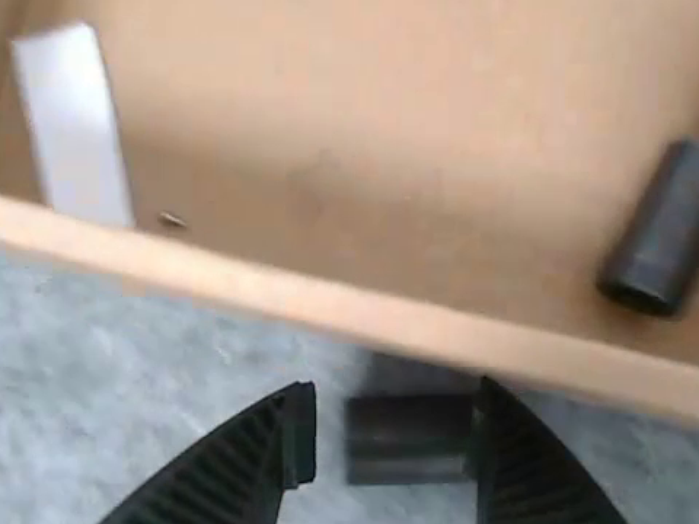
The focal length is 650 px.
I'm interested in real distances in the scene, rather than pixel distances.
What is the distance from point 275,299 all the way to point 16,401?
0.09 metres

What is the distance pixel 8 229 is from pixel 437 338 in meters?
0.04

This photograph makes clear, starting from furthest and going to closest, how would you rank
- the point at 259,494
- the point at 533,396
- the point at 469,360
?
the point at 533,396 > the point at 259,494 > the point at 469,360

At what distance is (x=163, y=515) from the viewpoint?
9.0 cm

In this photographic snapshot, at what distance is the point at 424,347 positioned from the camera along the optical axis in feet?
0.21

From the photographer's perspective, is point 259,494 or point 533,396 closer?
point 259,494

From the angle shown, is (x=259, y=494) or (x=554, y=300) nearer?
(x=259, y=494)

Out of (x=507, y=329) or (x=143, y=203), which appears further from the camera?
(x=143, y=203)

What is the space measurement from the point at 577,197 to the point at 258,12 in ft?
0.26

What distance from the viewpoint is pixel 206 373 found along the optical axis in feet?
0.44

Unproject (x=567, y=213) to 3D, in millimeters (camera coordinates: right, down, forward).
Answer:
(46, -10, 137)

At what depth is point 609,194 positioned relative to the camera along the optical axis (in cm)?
13.7

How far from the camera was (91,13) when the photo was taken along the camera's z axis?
14.7 centimetres

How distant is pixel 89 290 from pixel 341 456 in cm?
6.2

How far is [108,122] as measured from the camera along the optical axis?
0.14 meters

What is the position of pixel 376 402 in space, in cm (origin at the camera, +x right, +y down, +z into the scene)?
(0.5, 2.8, 12.7)

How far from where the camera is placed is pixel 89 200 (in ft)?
0.47

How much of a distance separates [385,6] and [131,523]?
112 mm

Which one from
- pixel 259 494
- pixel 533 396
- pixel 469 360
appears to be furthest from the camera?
pixel 533 396

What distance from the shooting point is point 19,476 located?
13.3cm

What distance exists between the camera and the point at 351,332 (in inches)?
2.60

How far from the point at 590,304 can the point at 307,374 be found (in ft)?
0.20

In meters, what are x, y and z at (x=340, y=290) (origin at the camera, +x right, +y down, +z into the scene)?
(-0.001, 0.003, 0.067)
